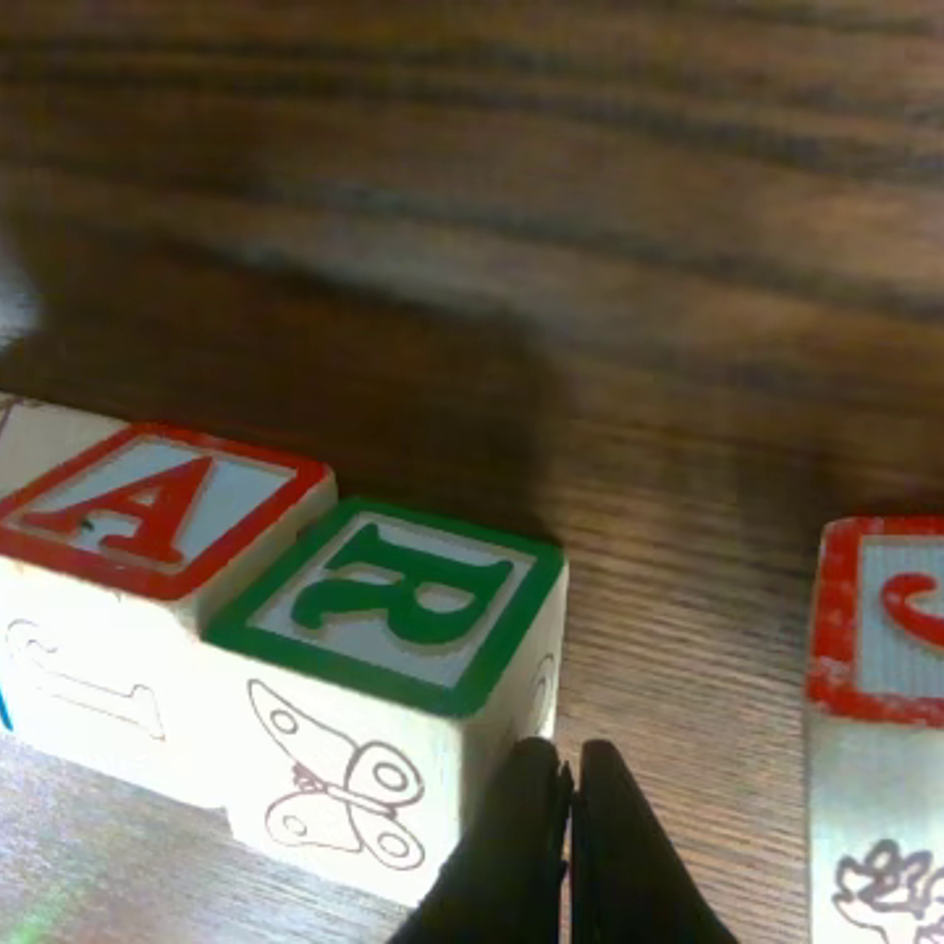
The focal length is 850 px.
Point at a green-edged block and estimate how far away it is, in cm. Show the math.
Location: (392, 612)
Endpoints: (269, 567), (522, 637)
Apparent size = sqrt((522 - 269)**2 + (637 - 567)**2) = 263 px
Real size ~ 2.9 cm
Distance from the camera = focal length * real size / apparent size = 850 * 2.9 / 263 = 9.4 cm
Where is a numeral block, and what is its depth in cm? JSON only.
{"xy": [106, 559], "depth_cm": 8.6}
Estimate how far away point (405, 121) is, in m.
0.082
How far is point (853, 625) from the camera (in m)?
0.071
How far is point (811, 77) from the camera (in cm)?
7.0
